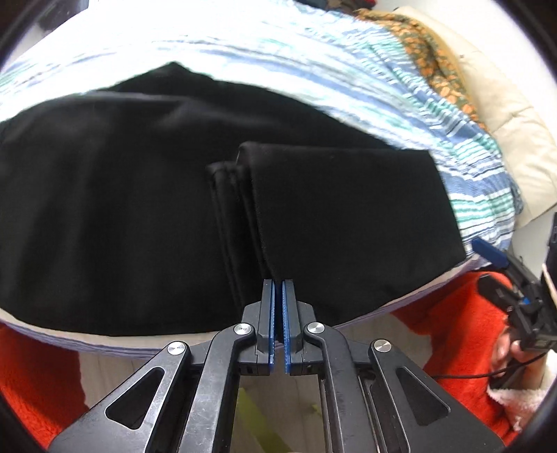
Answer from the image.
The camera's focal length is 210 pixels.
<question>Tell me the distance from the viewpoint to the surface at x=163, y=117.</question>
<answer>15.3 cm</answer>
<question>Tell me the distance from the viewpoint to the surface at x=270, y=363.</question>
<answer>6.6 cm</answer>
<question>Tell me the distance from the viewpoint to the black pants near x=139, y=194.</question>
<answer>13.1 cm</answer>
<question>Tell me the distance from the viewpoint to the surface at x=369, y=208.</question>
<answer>20.0 cm</answer>
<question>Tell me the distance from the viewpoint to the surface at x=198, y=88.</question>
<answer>17.2 cm</answer>
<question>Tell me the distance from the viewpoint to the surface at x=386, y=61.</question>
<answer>59.3 cm</answer>
